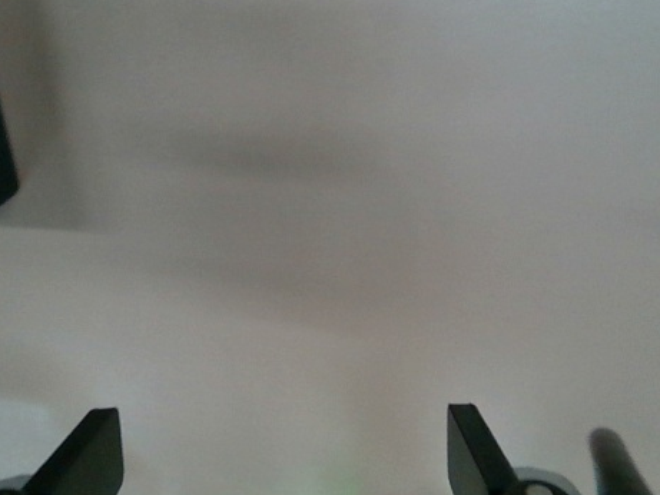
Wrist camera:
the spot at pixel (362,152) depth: 462 mm.
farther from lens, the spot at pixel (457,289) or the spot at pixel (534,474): The spot at pixel (534,474).
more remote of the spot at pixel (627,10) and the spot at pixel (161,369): The spot at pixel (161,369).
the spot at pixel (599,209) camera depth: 459 mm.
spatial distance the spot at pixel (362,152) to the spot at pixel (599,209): 201 mm.
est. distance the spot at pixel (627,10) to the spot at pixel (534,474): 460 mm.
